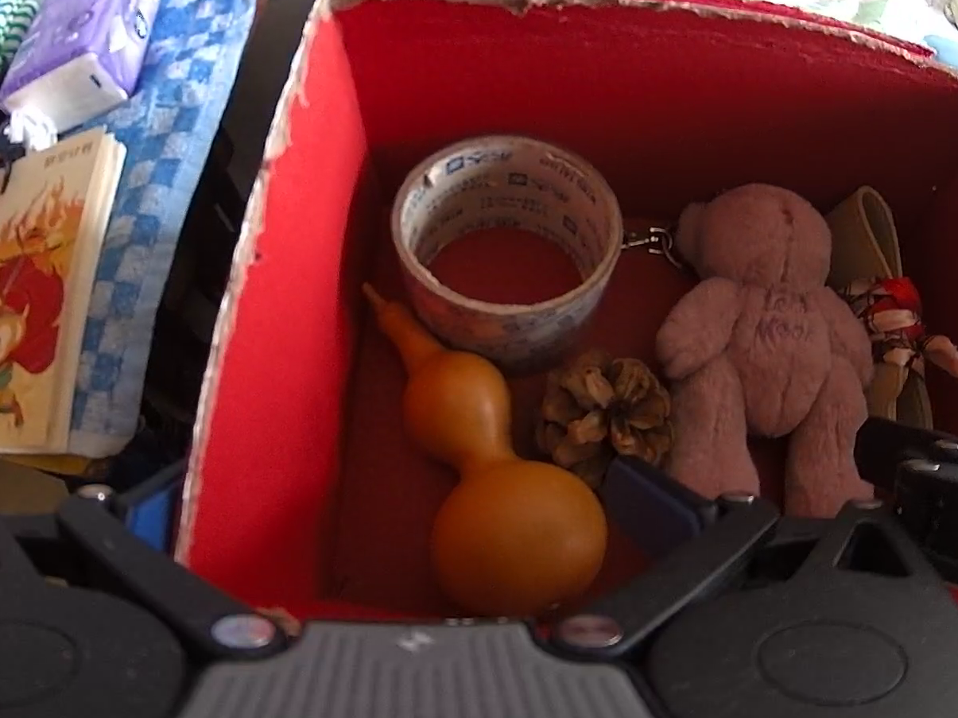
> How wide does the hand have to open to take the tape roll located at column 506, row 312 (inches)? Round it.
3 in
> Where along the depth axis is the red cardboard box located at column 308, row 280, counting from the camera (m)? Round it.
0.18 m
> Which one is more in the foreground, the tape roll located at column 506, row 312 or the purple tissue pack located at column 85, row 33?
the tape roll
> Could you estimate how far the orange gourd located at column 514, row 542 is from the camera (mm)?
169 mm
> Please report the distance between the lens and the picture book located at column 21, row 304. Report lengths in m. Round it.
0.29 m
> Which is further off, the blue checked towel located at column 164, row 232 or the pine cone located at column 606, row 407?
the blue checked towel
